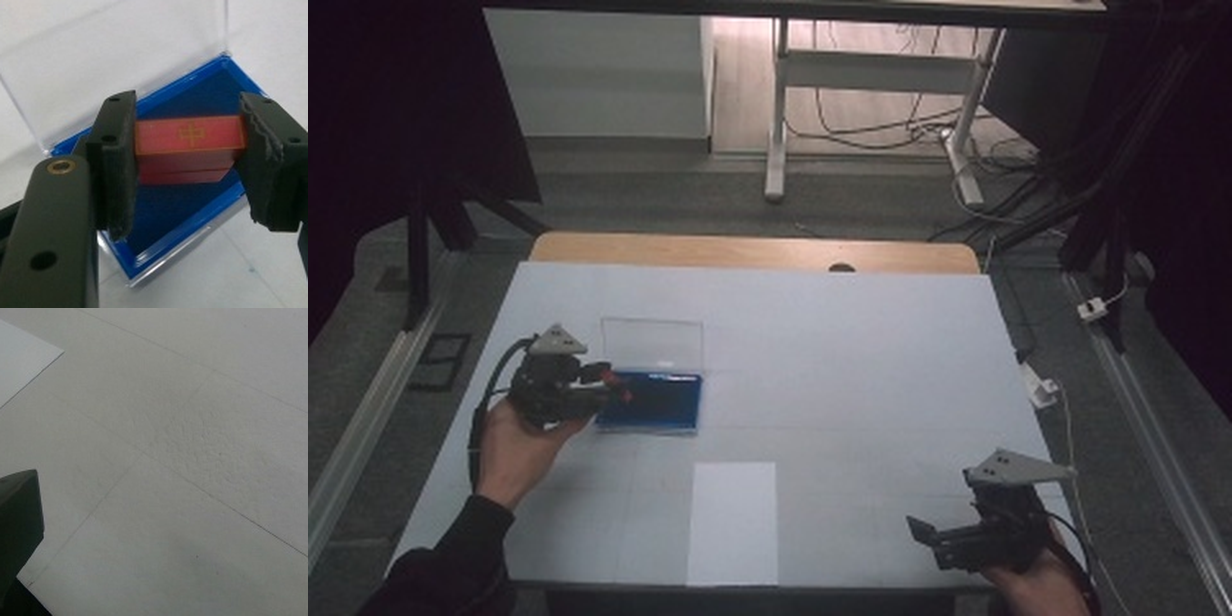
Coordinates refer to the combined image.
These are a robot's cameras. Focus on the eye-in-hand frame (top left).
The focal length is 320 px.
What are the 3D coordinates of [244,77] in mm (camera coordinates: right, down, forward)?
(59, -50, 208)

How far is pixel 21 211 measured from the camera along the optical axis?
6.4 centimetres

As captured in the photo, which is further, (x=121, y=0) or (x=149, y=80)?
(x=121, y=0)

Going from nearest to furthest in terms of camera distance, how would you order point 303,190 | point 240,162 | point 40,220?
point 40,220 < point 303,190 < point 240,162

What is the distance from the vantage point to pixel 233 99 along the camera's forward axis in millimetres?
203

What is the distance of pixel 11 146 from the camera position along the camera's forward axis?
0.197 metres

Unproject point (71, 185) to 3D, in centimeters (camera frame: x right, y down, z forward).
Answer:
(-1.8, 0.7, 7.2)

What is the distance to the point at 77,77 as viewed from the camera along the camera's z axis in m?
0.222

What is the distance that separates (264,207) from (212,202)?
0.084 meters

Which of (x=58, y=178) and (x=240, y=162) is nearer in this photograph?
(x=58, y=178)

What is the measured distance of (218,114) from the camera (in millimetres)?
198

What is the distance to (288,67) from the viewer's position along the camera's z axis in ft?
0.771

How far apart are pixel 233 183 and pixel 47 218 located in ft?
0.432

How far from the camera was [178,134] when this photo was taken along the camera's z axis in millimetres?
101

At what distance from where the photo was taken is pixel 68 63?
8.92 inches

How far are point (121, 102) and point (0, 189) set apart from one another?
11.7 cm

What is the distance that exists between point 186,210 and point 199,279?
0.037 m

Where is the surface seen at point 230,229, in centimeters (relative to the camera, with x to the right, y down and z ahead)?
(4.4, 4.3, 18.1)

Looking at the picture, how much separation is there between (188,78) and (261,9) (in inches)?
4.56

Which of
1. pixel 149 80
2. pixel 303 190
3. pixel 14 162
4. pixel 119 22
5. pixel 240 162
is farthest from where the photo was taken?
pixel 119 22

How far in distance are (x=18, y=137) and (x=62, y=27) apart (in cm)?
9.7

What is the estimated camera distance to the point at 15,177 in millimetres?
189

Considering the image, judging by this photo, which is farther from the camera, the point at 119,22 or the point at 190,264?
the point at 119,22
